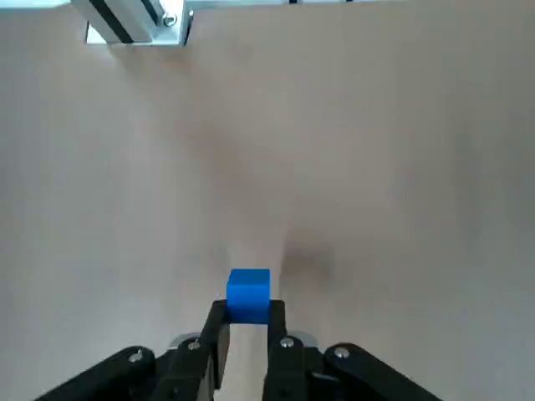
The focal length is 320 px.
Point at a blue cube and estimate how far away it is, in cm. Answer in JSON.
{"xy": [247, 292], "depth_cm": 14.7}
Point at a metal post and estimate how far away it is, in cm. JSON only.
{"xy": [133, 20], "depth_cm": 22.9}
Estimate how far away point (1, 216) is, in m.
0.230
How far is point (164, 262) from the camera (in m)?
0.213
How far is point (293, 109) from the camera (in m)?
0.228
